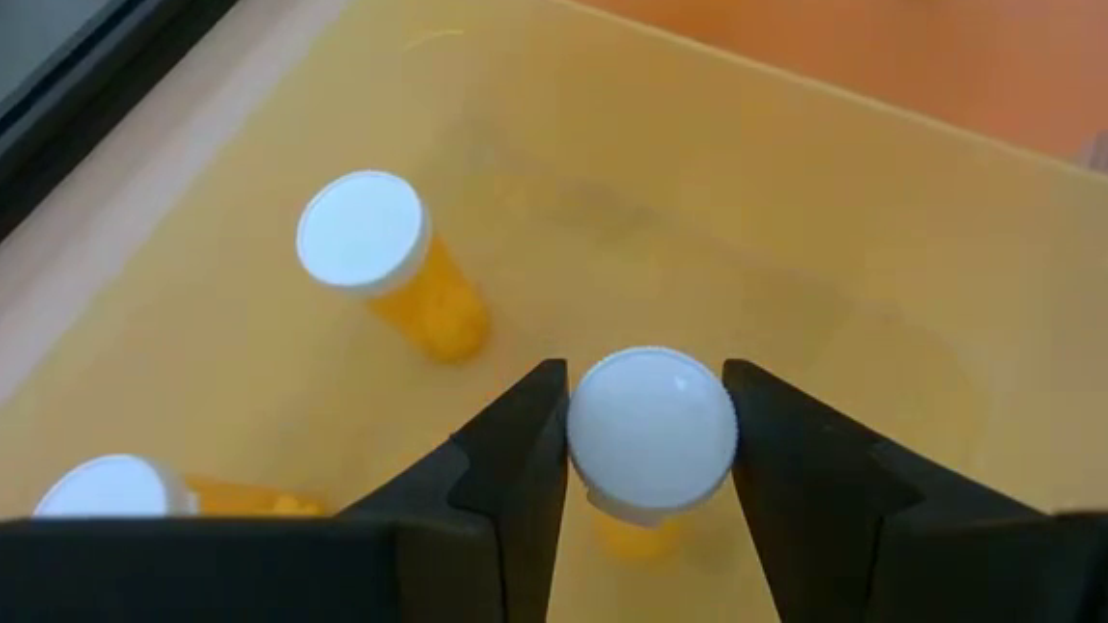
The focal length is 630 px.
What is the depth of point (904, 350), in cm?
16.6
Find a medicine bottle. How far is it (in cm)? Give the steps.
Position in the image: (643, 488)
Opposite edges: (570, 452), (734, 452)
Span in the image = 734 − 570 = 164 px
Physical span ≈ 2.4 cm
Depth = focal length × physical span / span in the image = 630 × 2.4 / 164 = 9.2 cm
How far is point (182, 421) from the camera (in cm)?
17.6
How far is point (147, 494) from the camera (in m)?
0.11
